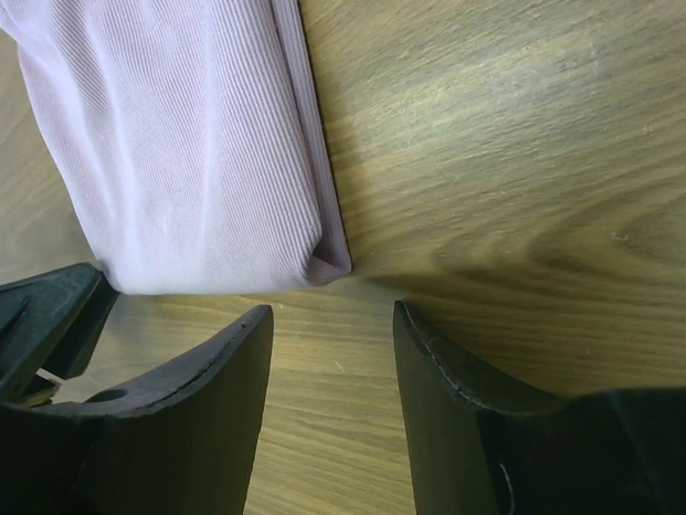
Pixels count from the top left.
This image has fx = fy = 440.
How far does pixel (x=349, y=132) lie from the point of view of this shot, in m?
Roughly 0.141 meters
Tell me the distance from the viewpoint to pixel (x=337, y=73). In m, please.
Roughly 0.137 meters
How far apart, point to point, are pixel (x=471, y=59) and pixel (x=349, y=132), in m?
Roughly 0.044 meters
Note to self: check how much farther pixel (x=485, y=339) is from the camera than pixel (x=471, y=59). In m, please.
Roughly 0.023 meters
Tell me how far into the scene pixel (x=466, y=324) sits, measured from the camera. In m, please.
Roughly 0.136 meters
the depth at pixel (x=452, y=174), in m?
Roughly 0.123 meters
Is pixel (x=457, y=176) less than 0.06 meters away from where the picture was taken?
Nope
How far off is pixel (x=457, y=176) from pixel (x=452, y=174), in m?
Roughly 0.002 meters
